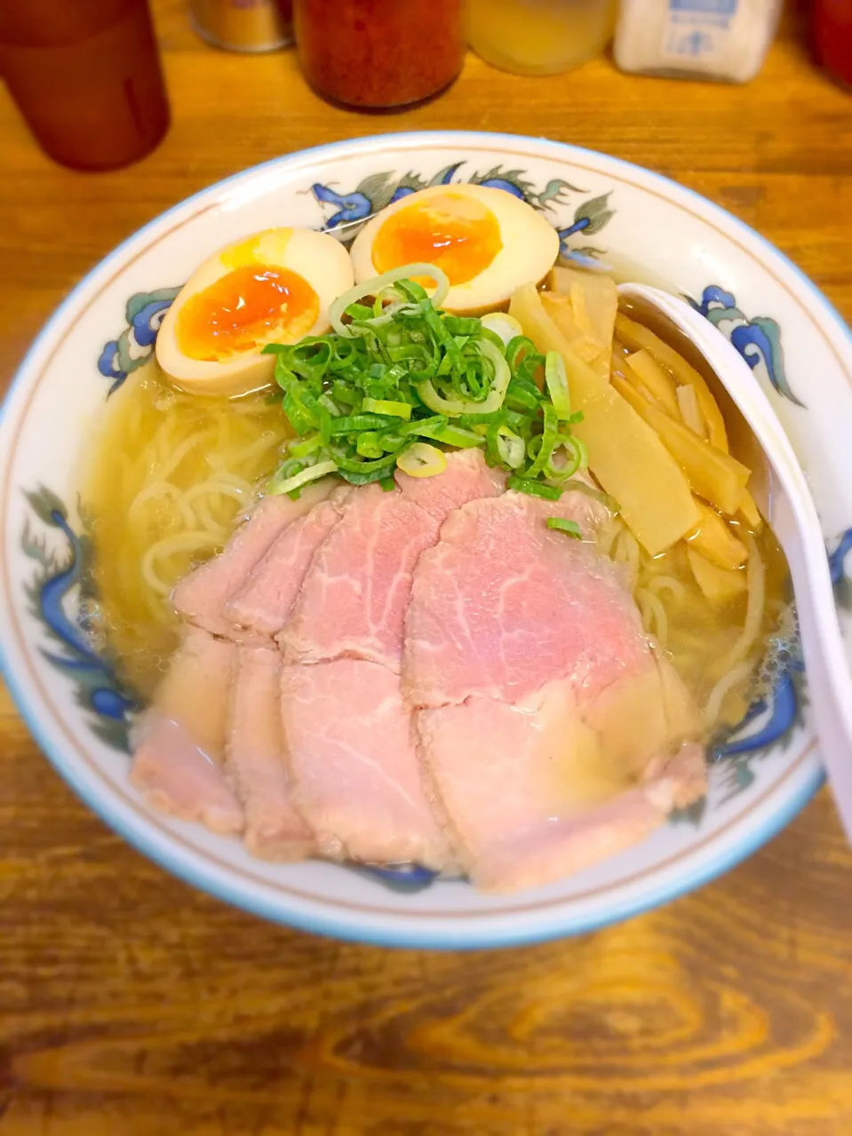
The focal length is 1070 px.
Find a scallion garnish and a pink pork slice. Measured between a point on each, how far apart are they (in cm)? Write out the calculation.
Scallion garnish: pixel (422, 392), depth ≈ 26.5 cm
Pink pork slice: pixel (540, 697), depth ≈ 24.4 cm
Difference across the image ≈ 7.8 cm
Depth difference = 26.5 - 24.4 = 2.1 cm
Total distance = √(difference across the image² + depth difference²) = √(7.8² + 2.1²) = 8.1 cm
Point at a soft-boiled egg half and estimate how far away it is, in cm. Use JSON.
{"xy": [461, 242], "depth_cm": 29.3}
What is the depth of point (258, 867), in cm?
21.5
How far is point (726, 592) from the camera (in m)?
0.266
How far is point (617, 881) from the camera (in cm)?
21.1
